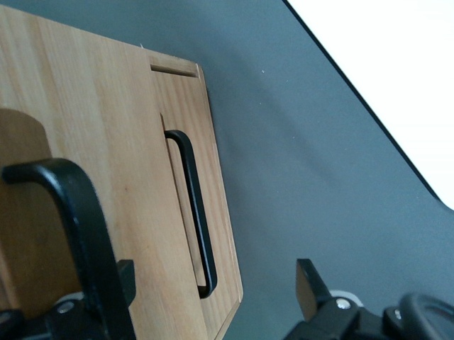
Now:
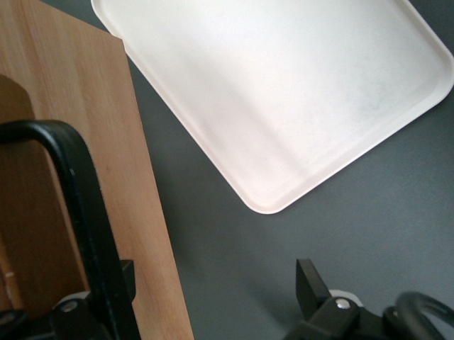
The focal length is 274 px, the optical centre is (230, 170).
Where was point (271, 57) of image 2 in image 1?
out of view
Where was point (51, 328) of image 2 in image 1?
on the gripper
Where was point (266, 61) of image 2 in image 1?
out of view
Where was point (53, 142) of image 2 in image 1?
moved
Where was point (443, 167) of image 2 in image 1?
out of view
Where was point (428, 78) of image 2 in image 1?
out of view
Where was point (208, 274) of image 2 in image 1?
[363, 279]
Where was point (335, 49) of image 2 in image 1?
out of view
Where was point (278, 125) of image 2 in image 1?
out of view
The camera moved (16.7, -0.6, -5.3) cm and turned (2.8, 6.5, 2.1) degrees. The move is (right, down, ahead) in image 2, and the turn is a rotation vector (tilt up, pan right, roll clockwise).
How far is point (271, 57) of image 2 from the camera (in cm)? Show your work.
Match in image 1: out of view, so can't triangulate
Depth ≈ 32.2 cm
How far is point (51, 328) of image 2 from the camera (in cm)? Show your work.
Match in image 1: it moves with the camera, so can't triangulate
Depth ≈ 9.3 cm
